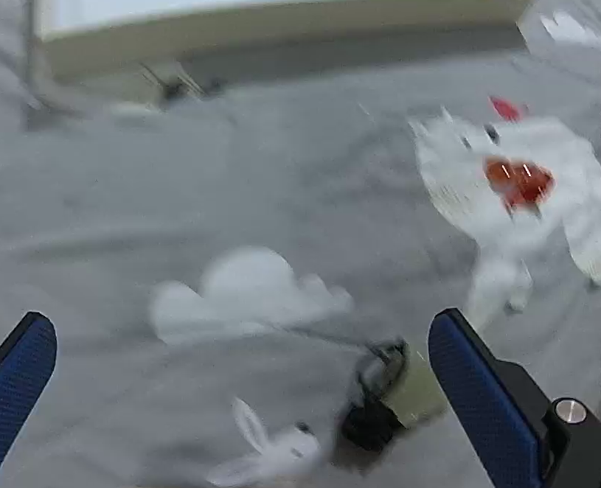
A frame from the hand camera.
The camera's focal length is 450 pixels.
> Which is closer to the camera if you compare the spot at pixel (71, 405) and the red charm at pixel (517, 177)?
The spot at pixel (71, 405), by the look of it.
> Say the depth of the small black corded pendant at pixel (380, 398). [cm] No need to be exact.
It's about 17 cm away.
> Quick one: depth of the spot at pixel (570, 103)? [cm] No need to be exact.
The camera is 27 cm from the spot at pixel (570, 103).
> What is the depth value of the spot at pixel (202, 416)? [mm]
Roughly 167 mm.
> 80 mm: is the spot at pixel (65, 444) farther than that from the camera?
yes
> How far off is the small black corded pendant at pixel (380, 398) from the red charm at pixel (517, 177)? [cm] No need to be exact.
That's roughly 14 cm.
